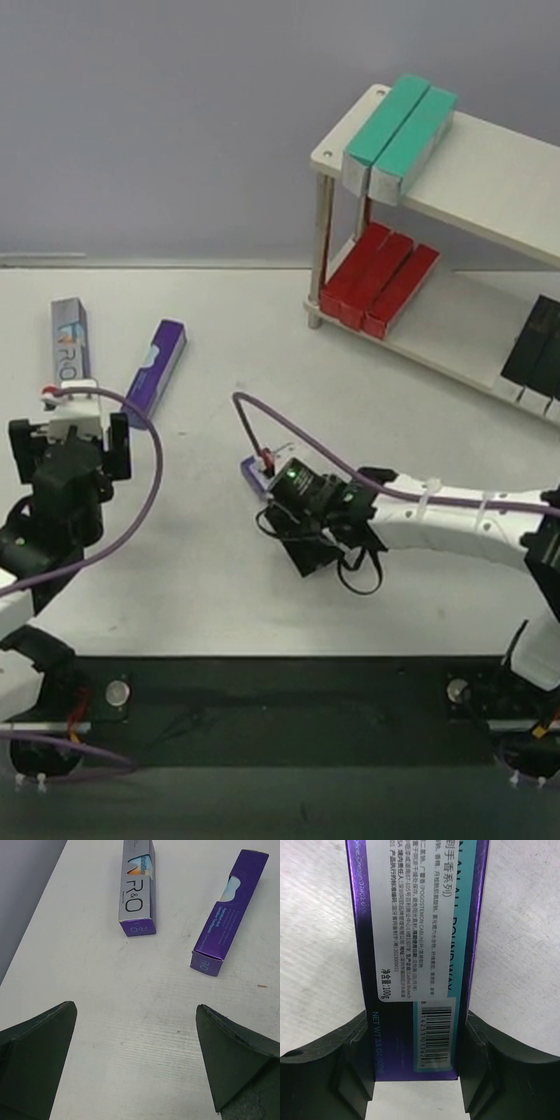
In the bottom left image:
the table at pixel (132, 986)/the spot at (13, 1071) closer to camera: the spot at (13, 1071)
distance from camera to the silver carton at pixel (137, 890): 0.35 metres
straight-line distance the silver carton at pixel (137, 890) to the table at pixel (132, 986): 0.15 metres
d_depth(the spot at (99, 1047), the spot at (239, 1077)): 0.22 metres
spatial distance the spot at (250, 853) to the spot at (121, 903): 0.20 metres
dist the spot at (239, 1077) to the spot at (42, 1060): 0.08 metres
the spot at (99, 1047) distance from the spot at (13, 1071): 0.23 metres
